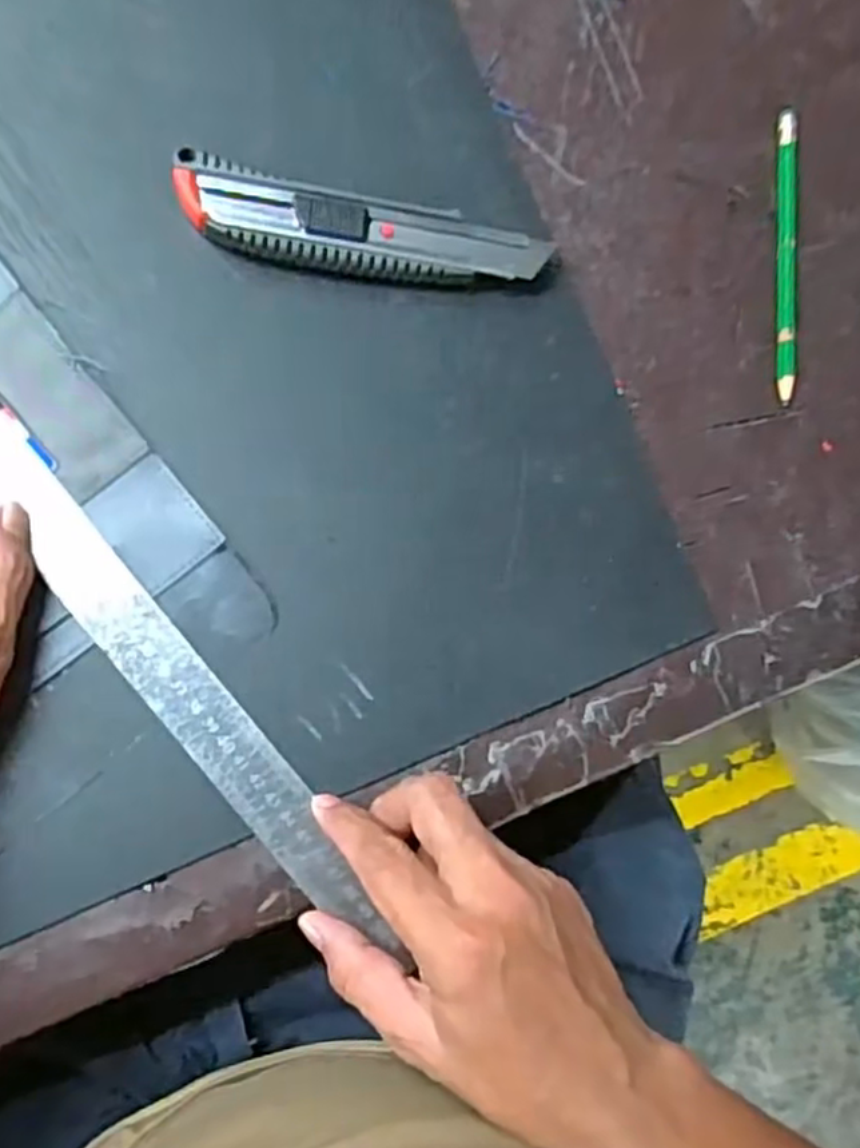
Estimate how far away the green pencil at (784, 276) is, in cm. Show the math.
Opposite edges: (786, 108), (786, 408)
True size across the view ≈ 13.9 cm
Size in the image = 408 − 108 = 300 px
Focal length ≈ 910 px
Depth = focal length × true size / size in the image = 910 × 13.9 / 300 = 42.2 cm
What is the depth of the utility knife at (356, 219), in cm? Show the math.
Opposite edges: (171, 185), (540, 275)
True size across the view ≈ 16.2 cm
Size in the image = √((540 − 171)² + (275 − 185)²) = 380 px
Depth = focal length × true size / size in the image = 910 × 16.2 / 380 = 38.8 cm
